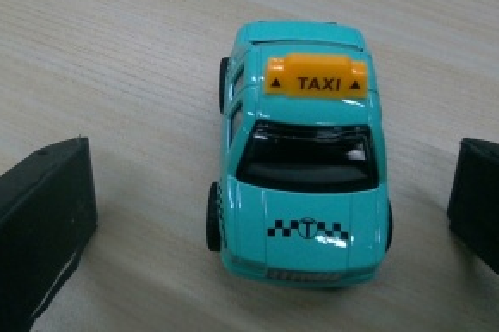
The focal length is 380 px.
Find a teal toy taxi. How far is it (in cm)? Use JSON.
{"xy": [300, 210], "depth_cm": 7.4}
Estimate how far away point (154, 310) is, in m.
0.088
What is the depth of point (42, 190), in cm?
6.1
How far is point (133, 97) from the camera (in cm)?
11.5
